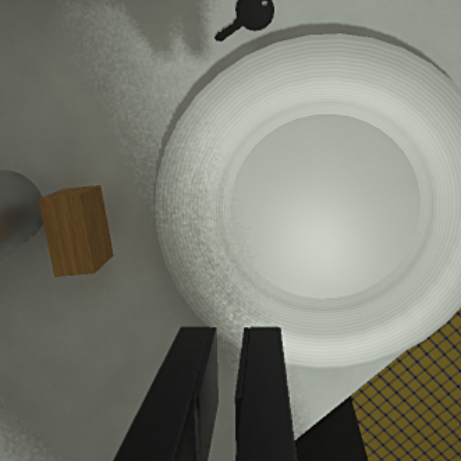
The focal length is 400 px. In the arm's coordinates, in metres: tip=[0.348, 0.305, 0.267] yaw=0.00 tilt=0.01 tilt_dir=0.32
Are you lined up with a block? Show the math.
Block: at (75, 230)
Where the gripper would land: (257, 195)
Offset right in the image: about -0.124 m
Offset up in the image: about -0.018 m
Image right, in the arm's axes = (cos(yaw), sin(yaw)) = (cos(0.00), sin(0.00)) = (1.000, 0.000)
Image up, in the arm's axes = (-sin(yaw), cos(yaw)) = (0.000, 1.000)
Move = offset right * image right + offset up * image up = -0.124 * (1.000, 0.000) + (-0.018) * (0.000, 1.000) = (-0.124, -0.018) m
New position = tip + move = (0.348, 0.305) + (-0.124, -0.018) = (0.224, 0.287) m
Distance to move = sqrt((-0.124)^2 + (-0.018)^2) = 0.125 m
Lined up (within 0.02 m)? 0.125 >= 0.02, so no
